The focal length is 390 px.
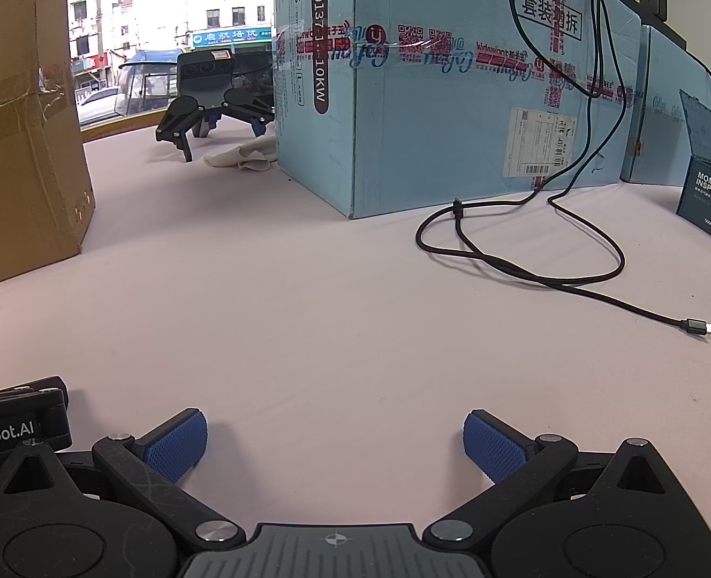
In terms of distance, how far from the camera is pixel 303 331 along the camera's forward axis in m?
0.199

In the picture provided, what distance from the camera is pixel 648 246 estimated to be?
1.056ft

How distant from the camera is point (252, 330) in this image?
19.9 centimetres

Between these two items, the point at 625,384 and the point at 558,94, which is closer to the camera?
the point at 625,384

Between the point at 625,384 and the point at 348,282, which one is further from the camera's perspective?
the point at 348,282

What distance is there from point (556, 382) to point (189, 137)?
0.647 m

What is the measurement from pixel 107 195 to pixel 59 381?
0.324 m

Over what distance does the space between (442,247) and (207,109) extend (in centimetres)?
43.1

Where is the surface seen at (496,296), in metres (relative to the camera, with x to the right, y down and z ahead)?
(0.086, 0.004, 0.232)

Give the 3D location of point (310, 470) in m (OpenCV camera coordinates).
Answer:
(-0.016, 0.065, 0.133)

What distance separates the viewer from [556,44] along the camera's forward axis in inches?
12.58

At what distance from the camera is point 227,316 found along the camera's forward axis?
0.680ft

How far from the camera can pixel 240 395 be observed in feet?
0.531

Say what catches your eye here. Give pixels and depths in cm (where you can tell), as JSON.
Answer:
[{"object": "blue carton", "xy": [452, 100], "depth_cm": 30.0}, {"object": "black cable", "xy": [522, 267]}, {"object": "loose plug", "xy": [698, 328]}]

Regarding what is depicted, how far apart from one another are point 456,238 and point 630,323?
0.142m

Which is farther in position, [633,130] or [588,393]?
[633,130]

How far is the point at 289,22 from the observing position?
290 mm

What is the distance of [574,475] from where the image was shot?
7.7cm
